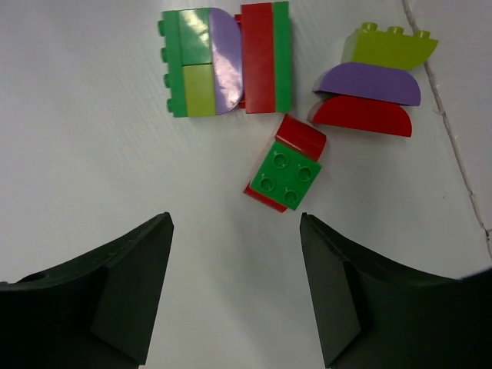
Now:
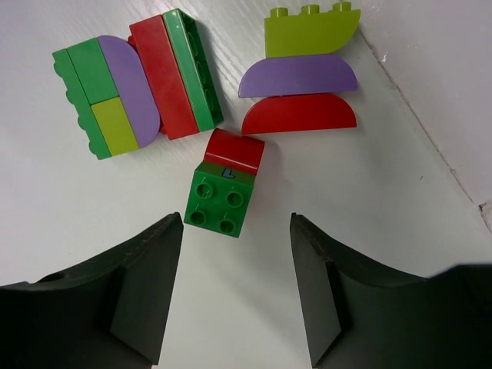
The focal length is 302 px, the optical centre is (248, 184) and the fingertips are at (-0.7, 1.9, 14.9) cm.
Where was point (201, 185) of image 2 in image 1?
[279, 155]
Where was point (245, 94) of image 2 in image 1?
[323, 89]
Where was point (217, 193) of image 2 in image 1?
[289, 165]
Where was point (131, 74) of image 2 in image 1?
[229, 47]
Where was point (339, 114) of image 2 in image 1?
[399, 124]
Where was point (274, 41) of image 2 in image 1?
[362, 48]
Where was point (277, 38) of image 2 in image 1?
[365, 47]
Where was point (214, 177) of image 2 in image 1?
[289, 151]
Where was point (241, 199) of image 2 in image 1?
[310, 174]
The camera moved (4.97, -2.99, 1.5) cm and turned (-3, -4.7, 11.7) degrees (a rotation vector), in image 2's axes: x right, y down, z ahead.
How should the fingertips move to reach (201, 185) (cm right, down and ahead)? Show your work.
In image 1: (279, 155)
Lens distortion: small
Corrected for the turn = (279, 155) rotated by (3, 4.7, -11.7) degrees = (296, 130)
Shift in x = 296 - 201 = 95 px
Pixels from centre = 296 - 248 = 48 px
Depth = (focal length × move right - pixels from centre × move ahead) / shift = (302 × 4.97 - 48 × 1.5) / 95 = (1500.94 - 72) / 95 = 1428.94 / 95 = 15.0 cm
Right of the camera = (x - centre x) × depth / focal length = (201 - 248) × 15.0 / 302 = -2.3 cm
Down from the camera = (y - centre y) × depth / focal length = (185 - 184) × 15.0 / 302 = 0.0 cm
From the fingertips = (right, down, depth) - fingertips = (-2.3, 0.0, 15.0) - (-0.7, 1.9, 14.9) = (-1.6, -1.9, 0.1) cm
Between the fingers? no
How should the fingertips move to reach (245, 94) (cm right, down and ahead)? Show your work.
In image 1: (323, 89)
Lens distortion: small
Corrected for the turn = (323, 89) rotated by (3, 4.7, -11.7) degrees = (328, 53)
Shift in x = 328 - 245 = 83 px
Pixels from centre = 328 - 248 = 80 px
Depth = (focal length × move right - pixels from centre × move ahead) / shift = (302 × 4.97 - 80 × 1.5) / 83 = (1500.94 - 120) / 83 = 1380.94 / 83 = 16.6 cm
Right of the camera = (x - centre x) × depth / focal length = (245 - 248) × 16.6 / 302 = -0.2 cm
Down from the camera = (y - centre y) × depth / focal length = (94 - 184) × 16.6 / 302 = -4.9 cm
From the fingertips = (right, down, depth) - fingertips = (-0.2, -4.9, 16.6) - (-0.7, 1.9, 14.9) = (0.5, -6.8, 1.7) cm
Between the fingers? no
